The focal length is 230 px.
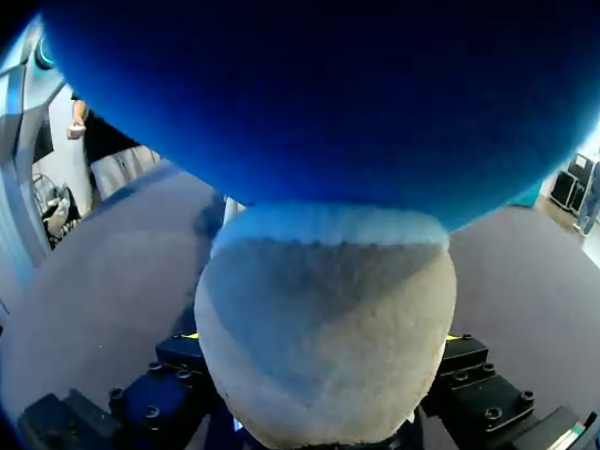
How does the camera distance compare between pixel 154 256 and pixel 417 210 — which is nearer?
pixel 417 210

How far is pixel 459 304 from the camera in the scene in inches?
5.99

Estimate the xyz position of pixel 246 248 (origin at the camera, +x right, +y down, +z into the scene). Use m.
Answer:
(-0.013, 0.006, 0.055)

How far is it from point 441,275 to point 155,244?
26.8 cm

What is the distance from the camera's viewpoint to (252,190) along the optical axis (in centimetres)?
5.7

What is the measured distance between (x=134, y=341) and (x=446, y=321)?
0.190 metres

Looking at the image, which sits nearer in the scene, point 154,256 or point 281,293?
point 281,293

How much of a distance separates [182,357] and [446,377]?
93 mm

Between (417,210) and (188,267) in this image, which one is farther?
(188,267)

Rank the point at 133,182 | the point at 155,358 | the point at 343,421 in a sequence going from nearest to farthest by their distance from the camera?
the point at 343,421 → the point at 155,358 → the point at 133,182

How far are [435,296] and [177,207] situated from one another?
1.094 ft

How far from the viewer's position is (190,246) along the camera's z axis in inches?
8.84

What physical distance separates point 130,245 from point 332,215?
27.6cm

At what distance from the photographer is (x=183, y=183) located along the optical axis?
38.8 cm

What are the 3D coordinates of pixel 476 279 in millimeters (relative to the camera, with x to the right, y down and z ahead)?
(170, 51, 174)

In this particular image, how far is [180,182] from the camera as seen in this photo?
39.1 cm

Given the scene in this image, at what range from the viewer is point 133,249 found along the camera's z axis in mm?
218

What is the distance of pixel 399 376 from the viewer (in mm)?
45

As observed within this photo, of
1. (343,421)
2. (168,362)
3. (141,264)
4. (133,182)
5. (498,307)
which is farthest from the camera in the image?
(133,182)

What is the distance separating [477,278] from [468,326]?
67 mm

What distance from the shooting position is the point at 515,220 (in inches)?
11.11

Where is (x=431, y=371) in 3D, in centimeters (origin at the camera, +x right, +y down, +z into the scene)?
(3.5, 4.0, 4.7)

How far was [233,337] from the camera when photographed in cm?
5.0
